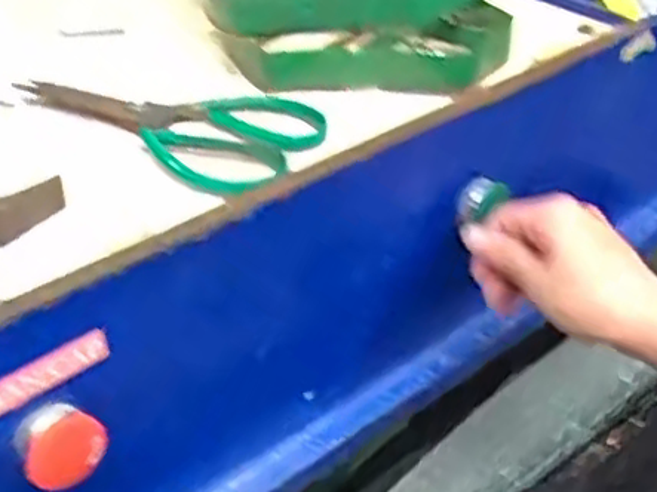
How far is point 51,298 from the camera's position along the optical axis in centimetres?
40.0

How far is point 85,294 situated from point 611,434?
0.526 m

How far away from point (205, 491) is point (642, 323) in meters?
0.286

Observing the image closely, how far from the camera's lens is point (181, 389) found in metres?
0.492

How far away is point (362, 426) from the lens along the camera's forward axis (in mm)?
601

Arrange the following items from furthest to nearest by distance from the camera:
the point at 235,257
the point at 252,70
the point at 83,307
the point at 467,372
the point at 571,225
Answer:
the point at 467,372 → the point at 252,70 → the point at 571,225 → the point at 235,257 → the point at 83,307

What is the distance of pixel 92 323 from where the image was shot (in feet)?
1.400

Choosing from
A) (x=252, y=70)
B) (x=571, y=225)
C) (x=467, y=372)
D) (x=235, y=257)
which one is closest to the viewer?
(x=235, y=257)

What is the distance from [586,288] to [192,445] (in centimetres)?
25.5

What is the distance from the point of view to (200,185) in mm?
498

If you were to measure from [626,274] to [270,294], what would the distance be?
21.1 centimetres

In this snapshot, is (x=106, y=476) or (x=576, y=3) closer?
(x=106, y=476)

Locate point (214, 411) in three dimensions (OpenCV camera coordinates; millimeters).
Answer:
(-70, 101, 531)

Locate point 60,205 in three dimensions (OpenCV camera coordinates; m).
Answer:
(-0.146, -0.022, 0.473)

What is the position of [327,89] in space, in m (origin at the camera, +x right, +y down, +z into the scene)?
(-0.001, -0.103, 0.578)

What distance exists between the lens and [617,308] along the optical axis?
1.664 feet

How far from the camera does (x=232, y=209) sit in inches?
17.76

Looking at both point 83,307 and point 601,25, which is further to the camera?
point 601,25

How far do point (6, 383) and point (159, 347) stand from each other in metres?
0.081

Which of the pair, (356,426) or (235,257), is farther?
(356,426)

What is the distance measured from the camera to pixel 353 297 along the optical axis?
0.588 meters

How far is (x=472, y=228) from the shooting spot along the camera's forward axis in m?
0.577

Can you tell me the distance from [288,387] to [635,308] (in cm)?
21.9
